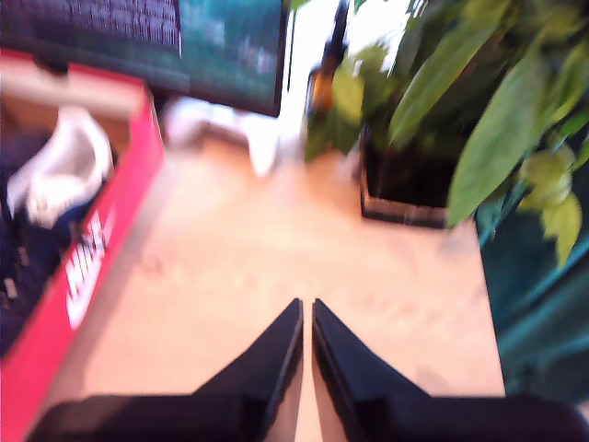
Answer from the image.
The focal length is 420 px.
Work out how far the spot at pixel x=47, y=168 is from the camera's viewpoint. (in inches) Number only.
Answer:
16.9
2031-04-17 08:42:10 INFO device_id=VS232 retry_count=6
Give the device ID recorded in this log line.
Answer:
VS232
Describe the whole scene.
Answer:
A light wooden tabletop is seen from above, with black gripper fingers reaching in from the bottom. An open red box holding footwear sits on the left, and a leafy plant stands on the right. A screen is at the back, and much of the picture is blurry.
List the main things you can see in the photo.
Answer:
There is a red shoebox with footwear inside, a screen, a leafy plant in a dark pot, a wooden tabletop and a pair of black gripper fingers.
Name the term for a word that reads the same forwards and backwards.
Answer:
A word that reads the same in both directions is called a palindrome.
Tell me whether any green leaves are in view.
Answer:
Yes, there are green leaves at the upper right.
